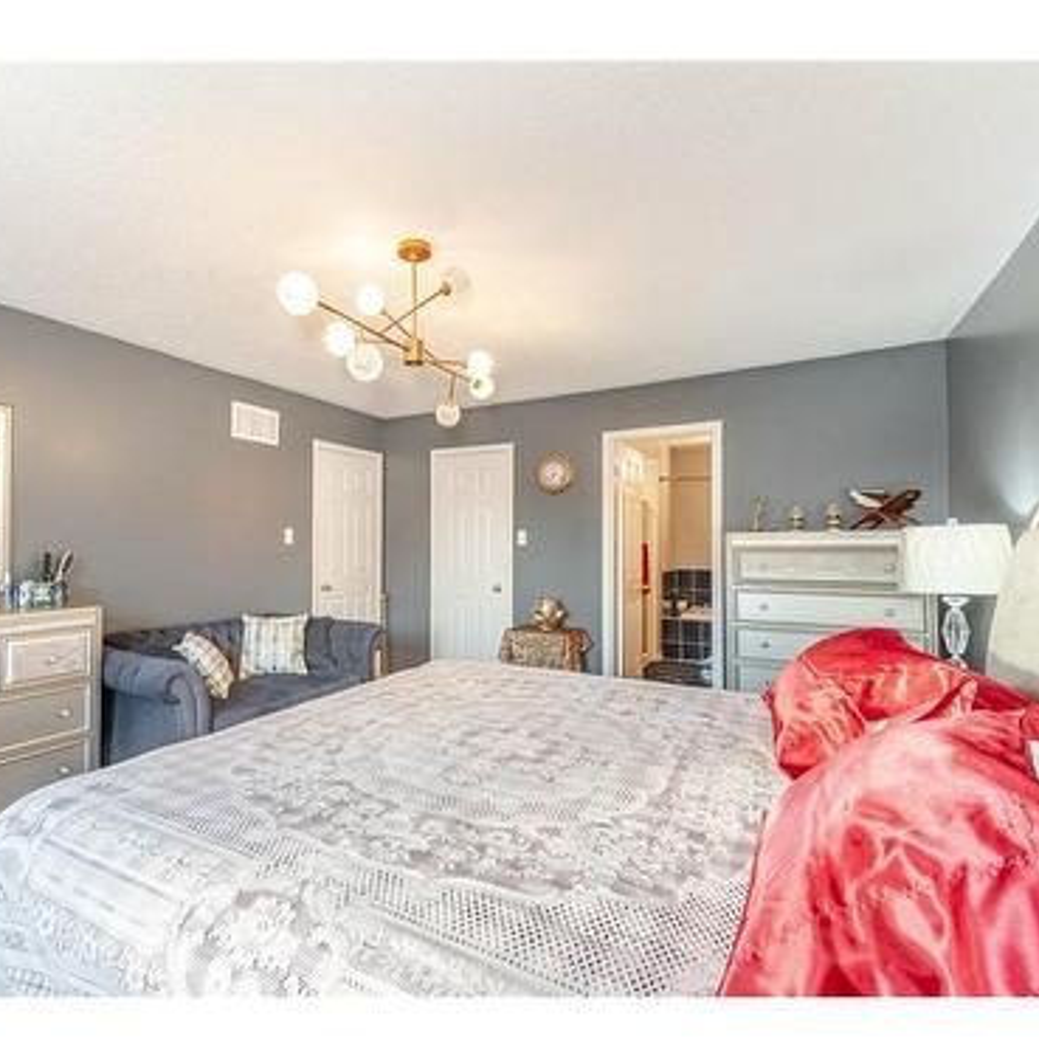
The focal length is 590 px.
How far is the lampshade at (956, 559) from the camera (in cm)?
212.7
